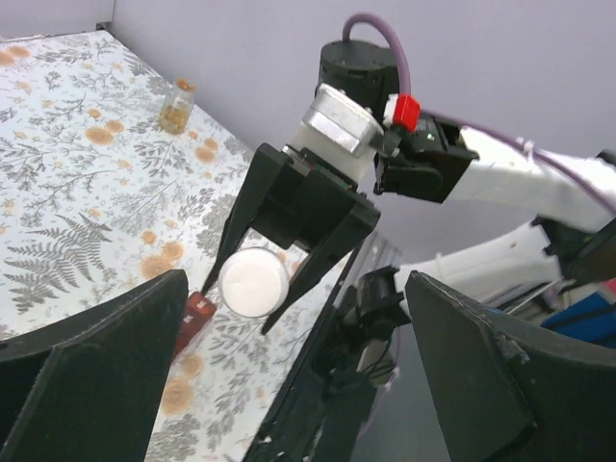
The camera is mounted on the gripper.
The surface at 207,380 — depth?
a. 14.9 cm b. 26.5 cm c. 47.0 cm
c
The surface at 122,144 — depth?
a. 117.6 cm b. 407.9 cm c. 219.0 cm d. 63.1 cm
d
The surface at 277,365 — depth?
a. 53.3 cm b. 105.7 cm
a
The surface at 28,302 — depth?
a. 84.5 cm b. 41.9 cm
b
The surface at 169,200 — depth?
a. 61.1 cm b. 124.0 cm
a
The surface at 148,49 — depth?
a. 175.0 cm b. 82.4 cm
b
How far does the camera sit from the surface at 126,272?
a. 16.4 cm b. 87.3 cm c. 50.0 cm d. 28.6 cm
c
